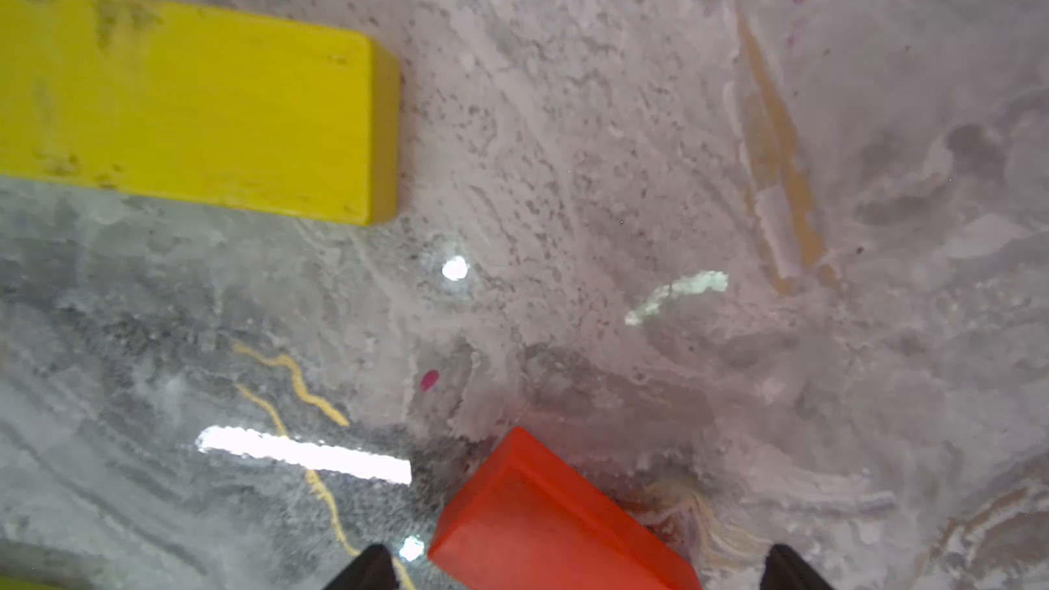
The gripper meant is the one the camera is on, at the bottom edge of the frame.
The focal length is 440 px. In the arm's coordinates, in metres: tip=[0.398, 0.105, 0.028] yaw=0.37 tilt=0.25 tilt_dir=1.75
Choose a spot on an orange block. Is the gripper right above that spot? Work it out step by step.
Orange block: pixel (535, 539)
Going straight down, the gripper lands at: (575, 572)
Offset right in the image ≈ -0.008 m
Offset up in the image ≈ 0.009 m
Image right, in the arm's axes = (cos(yaw), sin(yaw)) = (cos(0.37), sin(0.37)) = (0.932, 0.362)
Image up, in the arm's axes = (-sin(yaw), cos(yaw)) = (-0.362, 0.932)
Move = offset right * image right + offset up * image up = -0.008 * (0.932, 0.362) + 0.009 * (-0.362, 0.932) = (-0.011, 0.005) m
Target = tip + move = (0.398, 0.105) + (-0.011, 0.005) = (0.387, 0.110) m
Length of the move = sqrt((-0.011)^2 + 0.005^2) = 0.012 m
Lined up (within 0.02 m)? 0.012 < 0.02, so yes
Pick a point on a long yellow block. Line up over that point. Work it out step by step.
Long yellow block: pixel (132, 93)
Going straight down, the gripper lands at: (575, 572)
Offset right in the image ≈ -0.071 m
Offset up in the image ≈ 0.088 m
Image right, in the arm's axes = (cos(yaw), sin(yaw)) = (cos(0.37), sin(0.37)) = (0.932, 0.362)
Image up, in the arm's axes = (-sin(yaw), cos(yaw)) = (-0.362, 0.932)
Move = offset right * image right + offset up * image up = -0.071 * (0.932, 0.362) + 0.088 * (-0.362, 0.932) = (-0.098, 0.056) m
Target = tip + move = (0.398, 0.105) + (-0.098, 0.056) = (0.300, 0.161) m
Length of the move = sqrt((-0.098)^2 + 0.056^2) = 0.113 m
Lined up to begin with (within 0.02 m)? 0.113 >= 0.02, so no
